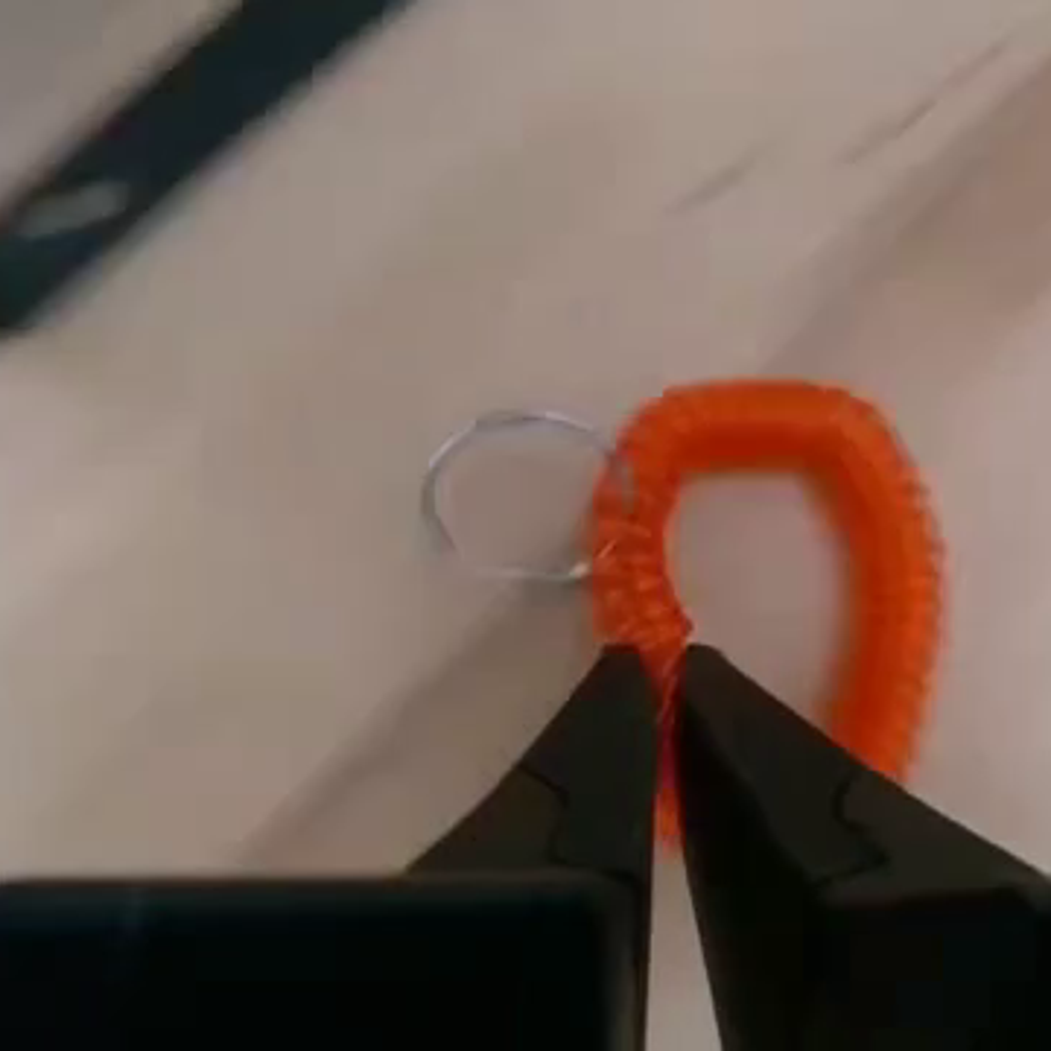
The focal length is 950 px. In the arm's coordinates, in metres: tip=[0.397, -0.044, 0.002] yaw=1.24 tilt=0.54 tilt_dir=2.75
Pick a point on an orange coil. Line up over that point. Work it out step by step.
Orange coil: pixel (740, 424)
Spot straight below the gripper: (655, 699)
Offset right in the picture ≈ 0.009 m
Offset up in the picture ≈ 0.034 m
Picture right, in the arm's axes = (cos(yaw), sin(yaw)) = (cos(1.24), sin(1.24)) = (0.325, 0.946)
Picture up, in the arm's axes = (-sin(yaw), cos(yaw)) = (-0.946, 0.325)
Move = offset right · picture right + offset up · picture up = 0.009 · (0.325, 0.946) + 0.034 · (-0.946, 0.325) = (-0.029, 0.020) m
New position = tip + move = (0.397, -0.044) + (-0.029, 0.020) = (0.368, -0.024) m
Distance to move = √((-0.029)² + 0.020²) = 0.035 m
Already lined up (within 0.02 m)? 0.035 ≥ 0.02, so no
